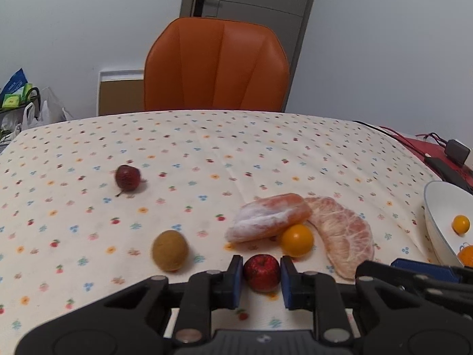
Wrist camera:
1. In the frame, is the small red fruit at (x=262, y=272) to the right or to the left of the dark red fruit at (x=128, y=177)?
right
2. Toward the dark red fruit at (x=128, y=177) in the image: is the brown-green fruit at (x=170, y=250) moved up or down?
up
3. Toward the charger, does the small orange fruit at (x=297, y=241) need to move up or down in the image?
up
